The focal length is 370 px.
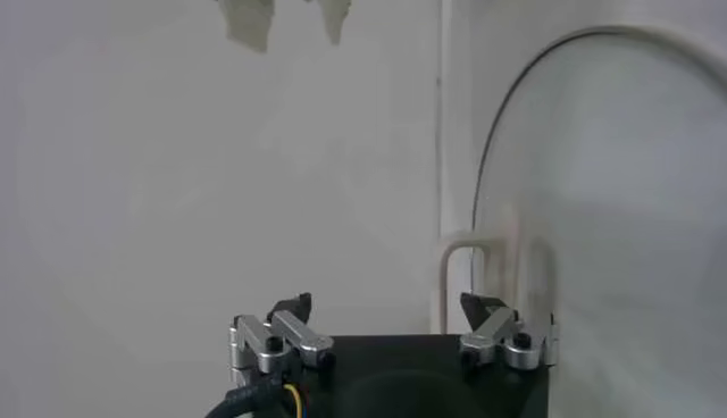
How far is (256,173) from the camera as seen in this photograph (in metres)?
0.537

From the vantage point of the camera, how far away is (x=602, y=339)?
0.175m

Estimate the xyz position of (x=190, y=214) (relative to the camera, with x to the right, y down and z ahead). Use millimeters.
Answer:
(-260, 2, 546)

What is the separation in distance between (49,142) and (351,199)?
43.6cm

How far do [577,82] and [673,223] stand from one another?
90 mm

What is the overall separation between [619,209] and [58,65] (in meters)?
0.664

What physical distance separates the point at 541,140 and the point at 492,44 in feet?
0.412

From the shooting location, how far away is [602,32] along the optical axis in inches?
6.65

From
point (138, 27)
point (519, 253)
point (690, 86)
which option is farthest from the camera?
point (138, 27)

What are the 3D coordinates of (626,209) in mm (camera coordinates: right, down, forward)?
(110, -1, 157)

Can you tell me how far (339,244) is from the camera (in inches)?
21.93

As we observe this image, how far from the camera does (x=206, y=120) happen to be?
52.3 cm

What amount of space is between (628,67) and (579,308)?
11.7 centimetres

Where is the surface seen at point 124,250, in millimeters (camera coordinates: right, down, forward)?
(-363, 57, 554)

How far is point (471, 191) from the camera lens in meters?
0.384

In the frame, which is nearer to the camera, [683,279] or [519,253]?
[683,279]

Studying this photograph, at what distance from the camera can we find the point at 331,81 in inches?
20.36

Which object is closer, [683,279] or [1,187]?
[683,279]

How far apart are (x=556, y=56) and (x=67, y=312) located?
0.717 m

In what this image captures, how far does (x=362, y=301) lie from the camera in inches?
22.54

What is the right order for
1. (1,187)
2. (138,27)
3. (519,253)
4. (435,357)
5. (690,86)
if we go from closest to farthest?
(690,86)
(435,357)
(519,253)
(138,27)
(1,187)

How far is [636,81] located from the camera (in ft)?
0.489

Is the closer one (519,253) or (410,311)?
(519,253)
